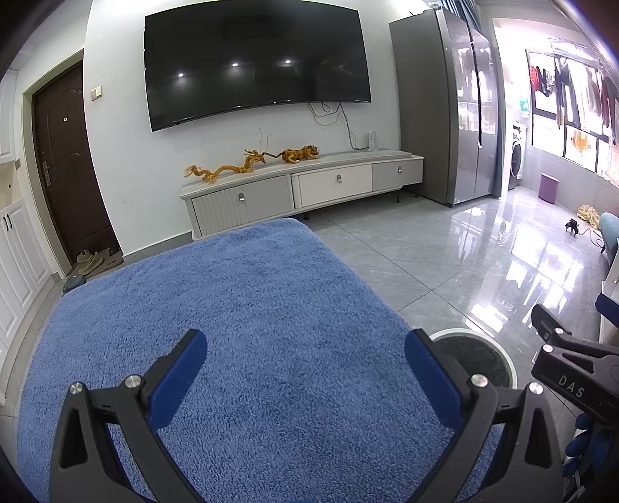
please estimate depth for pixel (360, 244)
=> around 129.1 centimetres
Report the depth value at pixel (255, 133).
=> around 136.9 centimetres
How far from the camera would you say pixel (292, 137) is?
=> around 148.7 centimetres
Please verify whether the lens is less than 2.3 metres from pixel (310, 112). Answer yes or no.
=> yes
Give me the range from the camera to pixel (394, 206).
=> around 175.0 centimetres
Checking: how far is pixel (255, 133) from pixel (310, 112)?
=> around 42.5 centimetres
